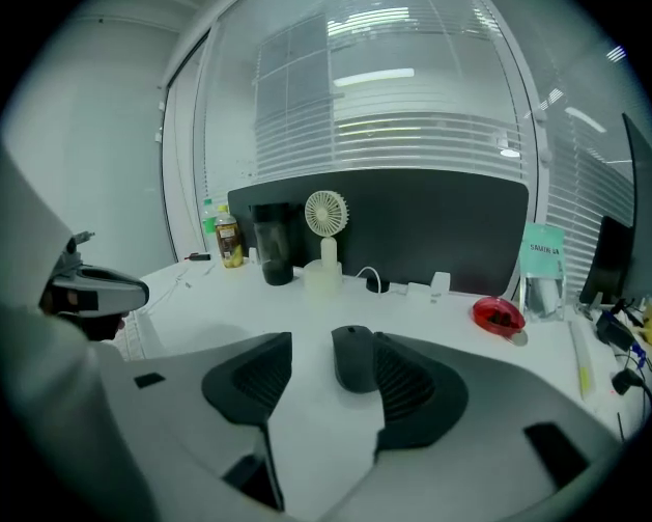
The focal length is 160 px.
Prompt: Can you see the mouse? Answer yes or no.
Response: yes

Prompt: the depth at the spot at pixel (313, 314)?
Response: 27.9 centimetres

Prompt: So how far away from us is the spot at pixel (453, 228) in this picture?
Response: 23.9 centimetres

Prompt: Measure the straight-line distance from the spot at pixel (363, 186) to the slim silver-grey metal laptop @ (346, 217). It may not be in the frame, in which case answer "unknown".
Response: unknown

